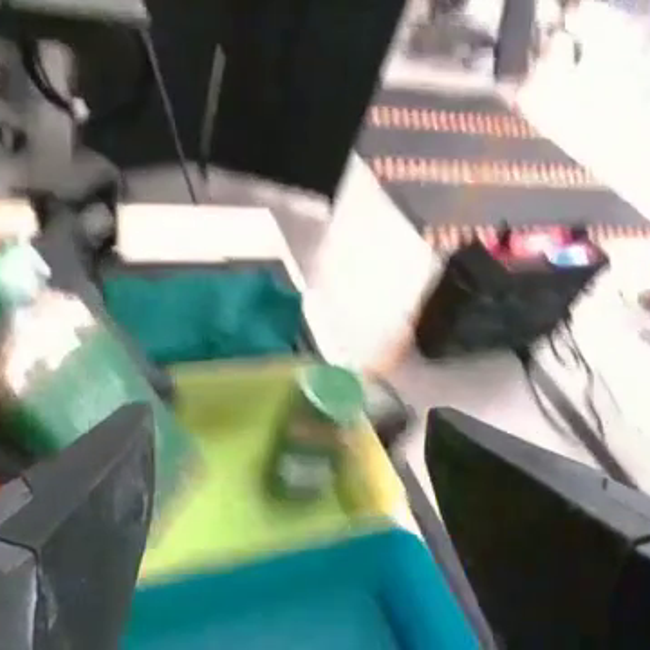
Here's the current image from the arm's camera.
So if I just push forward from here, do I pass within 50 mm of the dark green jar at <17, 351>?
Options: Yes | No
No
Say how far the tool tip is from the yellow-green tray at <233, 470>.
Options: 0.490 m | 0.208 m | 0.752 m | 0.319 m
0.319 m
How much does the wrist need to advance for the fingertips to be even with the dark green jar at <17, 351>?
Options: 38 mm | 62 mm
62 mm
